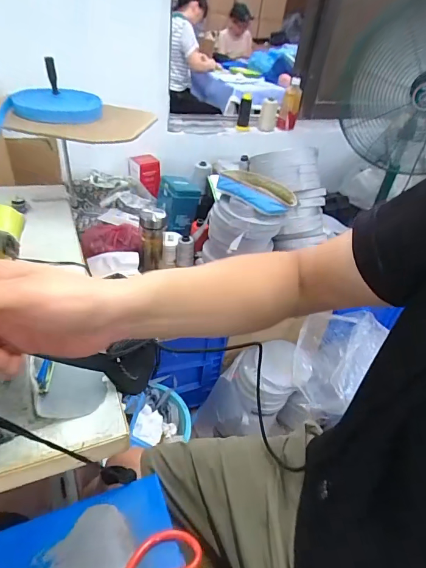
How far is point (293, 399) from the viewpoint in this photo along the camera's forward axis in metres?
1.223

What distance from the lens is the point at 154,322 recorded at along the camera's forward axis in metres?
0.315

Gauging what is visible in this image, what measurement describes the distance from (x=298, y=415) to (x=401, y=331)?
0.983m

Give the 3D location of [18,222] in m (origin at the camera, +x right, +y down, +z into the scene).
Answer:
(-0.225, -0.071, 0.424)

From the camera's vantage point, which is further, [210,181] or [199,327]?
[210,181]

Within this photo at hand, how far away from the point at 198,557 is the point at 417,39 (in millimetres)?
1287

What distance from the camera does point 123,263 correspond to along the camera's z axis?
101.8cm

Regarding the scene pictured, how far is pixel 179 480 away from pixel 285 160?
2.938ft

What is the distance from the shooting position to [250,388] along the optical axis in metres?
1.137

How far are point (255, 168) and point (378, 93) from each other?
0.461m

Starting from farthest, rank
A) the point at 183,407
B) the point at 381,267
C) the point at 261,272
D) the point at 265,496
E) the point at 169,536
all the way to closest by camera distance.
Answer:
1. the point at 183,407
2. the point at 265,496
3. the point at 169,536
4. the point at 261,272
5. the point at 381,267

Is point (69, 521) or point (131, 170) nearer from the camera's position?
point (69, 521)

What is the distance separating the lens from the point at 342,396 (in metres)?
0.973

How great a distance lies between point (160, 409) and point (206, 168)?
835mm

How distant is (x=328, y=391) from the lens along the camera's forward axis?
1.176 metres

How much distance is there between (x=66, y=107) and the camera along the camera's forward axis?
78.3 centimetres

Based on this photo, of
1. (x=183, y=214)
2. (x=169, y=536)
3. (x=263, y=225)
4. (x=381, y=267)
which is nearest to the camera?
(x=381, y=267)

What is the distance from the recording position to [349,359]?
3.408 feet

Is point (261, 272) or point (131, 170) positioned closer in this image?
point (261, 272)

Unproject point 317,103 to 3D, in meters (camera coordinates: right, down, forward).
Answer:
(0.509, -0.879, 1.773)

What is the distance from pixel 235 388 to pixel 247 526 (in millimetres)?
613

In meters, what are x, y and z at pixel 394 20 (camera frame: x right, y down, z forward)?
(0.540, -0.783, 1.087)

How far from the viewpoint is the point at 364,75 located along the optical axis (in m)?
1.088
